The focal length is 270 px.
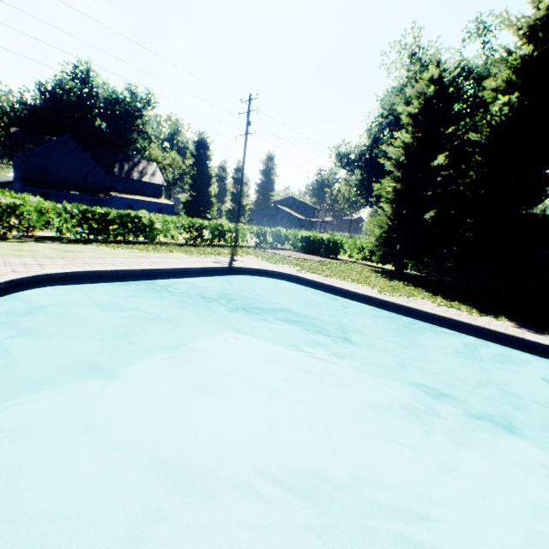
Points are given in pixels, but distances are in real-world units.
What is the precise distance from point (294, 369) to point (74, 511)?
21.7 ft

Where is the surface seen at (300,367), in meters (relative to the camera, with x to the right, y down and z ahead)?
(0.94, 3.34, 9.84)

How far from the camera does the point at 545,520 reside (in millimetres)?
4875

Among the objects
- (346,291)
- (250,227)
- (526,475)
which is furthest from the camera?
(250,227)

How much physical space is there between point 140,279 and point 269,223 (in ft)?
190

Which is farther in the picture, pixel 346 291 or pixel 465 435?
pixel 346 291

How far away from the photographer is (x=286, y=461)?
568cm

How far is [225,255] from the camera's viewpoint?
51.3 feet

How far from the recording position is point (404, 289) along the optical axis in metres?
12.1

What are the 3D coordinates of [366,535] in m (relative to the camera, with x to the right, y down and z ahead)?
(1.47, 4.15, 4.36)

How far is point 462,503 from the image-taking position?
200 inches

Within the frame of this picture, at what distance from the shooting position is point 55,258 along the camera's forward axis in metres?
9.52

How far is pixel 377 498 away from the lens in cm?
501

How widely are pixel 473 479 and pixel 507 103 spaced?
1580 cm

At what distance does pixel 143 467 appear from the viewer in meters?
5.24

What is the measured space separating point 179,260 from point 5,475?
28.3 ft

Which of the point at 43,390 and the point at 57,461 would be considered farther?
the point at 43,390

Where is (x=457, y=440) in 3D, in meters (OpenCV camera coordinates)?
(4.50, 4.08, 6.74)

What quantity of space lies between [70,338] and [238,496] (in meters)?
6.89

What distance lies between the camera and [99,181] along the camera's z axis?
148 ft

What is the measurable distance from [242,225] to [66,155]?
3749 cm

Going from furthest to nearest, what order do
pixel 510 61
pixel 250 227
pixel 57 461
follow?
pixel 250 227, pixel 510 61, pixel 57 461

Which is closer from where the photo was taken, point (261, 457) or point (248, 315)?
point (261, 457)
